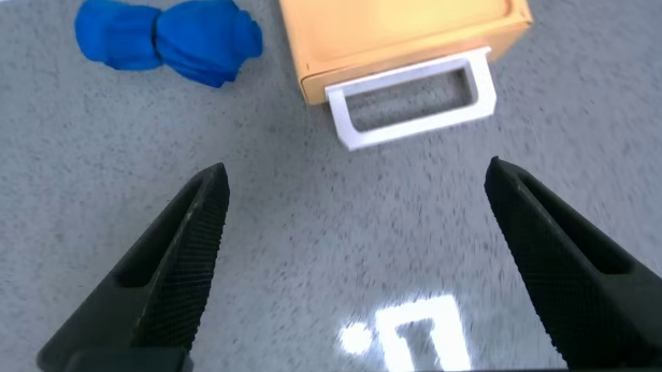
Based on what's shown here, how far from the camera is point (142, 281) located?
75 millimetres

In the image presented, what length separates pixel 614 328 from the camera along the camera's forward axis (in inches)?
2.60

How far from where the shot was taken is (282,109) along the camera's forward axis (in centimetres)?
36.1

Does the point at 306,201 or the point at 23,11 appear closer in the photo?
the point at 306,201

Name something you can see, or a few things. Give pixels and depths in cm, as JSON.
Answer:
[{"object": "case", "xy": [396, 33], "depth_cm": 28.6}, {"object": "handle", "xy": [413, 88], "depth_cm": 35.7}]

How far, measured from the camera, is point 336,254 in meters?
0.346

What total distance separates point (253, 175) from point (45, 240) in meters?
0.229

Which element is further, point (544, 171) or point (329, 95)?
point (544, 171)

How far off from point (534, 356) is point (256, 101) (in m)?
0.373

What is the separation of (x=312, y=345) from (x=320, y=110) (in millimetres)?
236

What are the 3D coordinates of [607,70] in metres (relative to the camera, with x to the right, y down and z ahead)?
(0.281, -0.118, 0.351)

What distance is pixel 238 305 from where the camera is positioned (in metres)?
0.345

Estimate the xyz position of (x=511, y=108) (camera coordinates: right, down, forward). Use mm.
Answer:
(183, -79, 351)

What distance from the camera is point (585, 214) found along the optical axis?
0.339 m

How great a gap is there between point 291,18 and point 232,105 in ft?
0.381

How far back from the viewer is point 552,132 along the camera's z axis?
34.7 cm

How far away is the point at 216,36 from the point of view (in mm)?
326
